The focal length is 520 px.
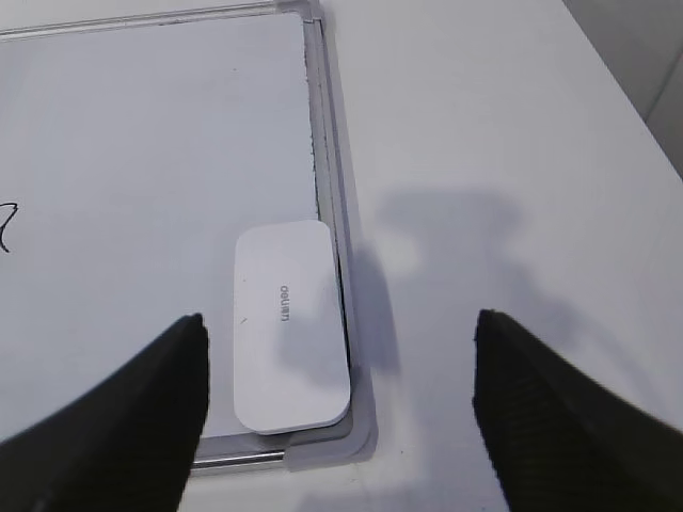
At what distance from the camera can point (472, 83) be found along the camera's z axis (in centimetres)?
46.5

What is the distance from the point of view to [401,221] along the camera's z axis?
14.92 inches

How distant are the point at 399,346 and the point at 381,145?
174 mm

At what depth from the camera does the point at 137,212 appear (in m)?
0.390

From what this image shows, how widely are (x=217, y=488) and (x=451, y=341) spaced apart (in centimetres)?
15.6

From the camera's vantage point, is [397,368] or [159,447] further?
[397,368]

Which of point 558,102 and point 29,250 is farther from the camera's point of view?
point 558,102

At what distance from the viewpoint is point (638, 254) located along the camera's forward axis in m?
0.352

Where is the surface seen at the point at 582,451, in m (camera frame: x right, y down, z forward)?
(0.032, 0.029, 0.071)

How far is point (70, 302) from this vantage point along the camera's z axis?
13.69 inches

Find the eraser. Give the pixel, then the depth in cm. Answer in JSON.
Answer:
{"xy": [290, 326], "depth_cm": 29.2}

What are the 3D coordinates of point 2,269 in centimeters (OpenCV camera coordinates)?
(-23.7, 2.3, 36.7)

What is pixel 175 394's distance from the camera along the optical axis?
0.100 metres

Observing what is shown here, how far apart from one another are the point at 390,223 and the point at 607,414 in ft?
0.993

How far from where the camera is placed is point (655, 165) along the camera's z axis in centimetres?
39.7

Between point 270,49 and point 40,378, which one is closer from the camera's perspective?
point 40,378

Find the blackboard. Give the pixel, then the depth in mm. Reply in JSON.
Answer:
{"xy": [159, 127], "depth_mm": 445}

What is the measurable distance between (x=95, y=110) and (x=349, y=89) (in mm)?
224

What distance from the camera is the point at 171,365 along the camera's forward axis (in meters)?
0.097
